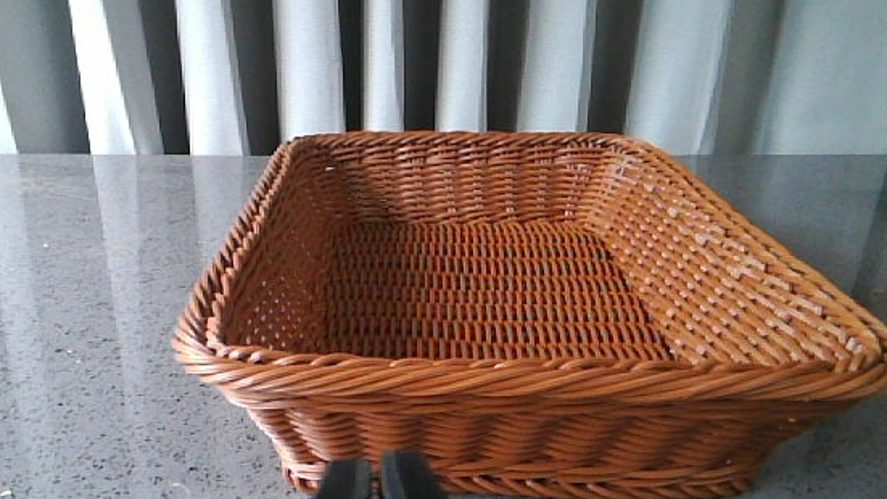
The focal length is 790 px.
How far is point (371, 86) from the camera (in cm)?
73.6
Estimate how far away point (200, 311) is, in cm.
28.4
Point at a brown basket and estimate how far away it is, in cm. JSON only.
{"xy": [543, 313], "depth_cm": 41.8}
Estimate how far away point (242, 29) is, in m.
0.722
